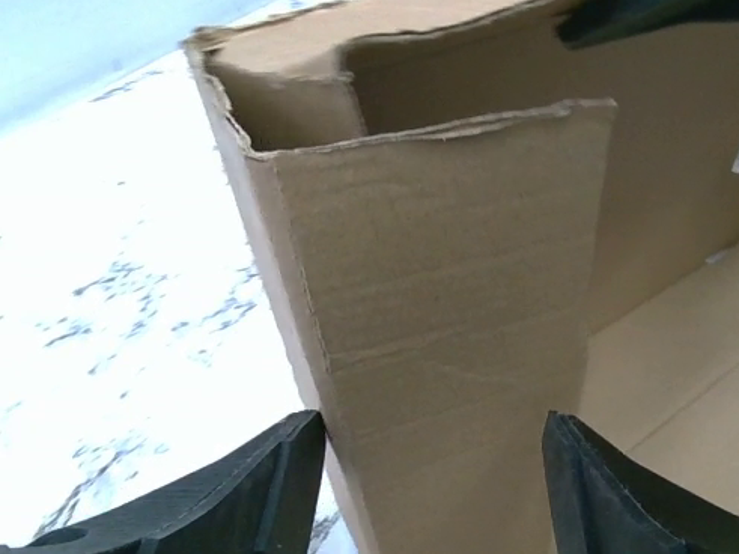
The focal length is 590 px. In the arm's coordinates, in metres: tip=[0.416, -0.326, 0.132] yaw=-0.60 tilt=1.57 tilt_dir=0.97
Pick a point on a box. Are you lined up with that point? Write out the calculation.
Box: at (456, 211)
Where the gripper would land if lowered vertically: (432, 428)
Offset right in the image: about 0.002 m
Offset up in the image: about 0.006 m
Image right, in the arm's axes = (cos(yaw), sin(yaw)) = (cos(-0.60), sin(-0.60)) = (0.825, -0.565)
Image up, in the arm's axes = (-sin(yaw), cos(yaw)) = (0.565, 0.825)
Move = offset right * image right + offset up * image up = 0.002 * (0.825, -0.565) + 0.006 * (0.565, 0.825) = (0.005, 0.004) m
Goal = tip + move = (0.416, -0.326) + (0.005, 0.004) = (0.421, -0.322) m
Length of the move = sqrt(0.005^2 + 0.004^2) = 0.006 m
Lined up (within 0.02 m)? 0.006 < 0.02, so yes
